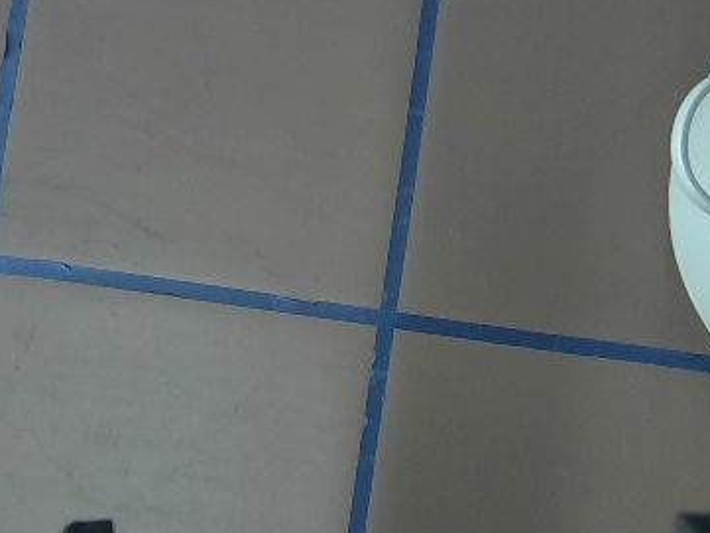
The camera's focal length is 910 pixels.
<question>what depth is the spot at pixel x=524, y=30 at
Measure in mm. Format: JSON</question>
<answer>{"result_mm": 526}</answer>
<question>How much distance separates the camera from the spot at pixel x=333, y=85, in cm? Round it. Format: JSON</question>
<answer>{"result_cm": 53}</answer>
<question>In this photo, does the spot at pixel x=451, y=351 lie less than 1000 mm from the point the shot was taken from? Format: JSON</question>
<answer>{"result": true}</answer>
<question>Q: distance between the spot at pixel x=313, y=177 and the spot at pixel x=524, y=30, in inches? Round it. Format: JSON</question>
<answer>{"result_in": 6}</answer>
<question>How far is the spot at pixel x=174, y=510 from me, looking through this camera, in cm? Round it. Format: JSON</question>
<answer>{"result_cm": 53}</answer>
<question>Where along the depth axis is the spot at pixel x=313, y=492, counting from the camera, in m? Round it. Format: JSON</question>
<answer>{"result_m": 0.53}</answer>
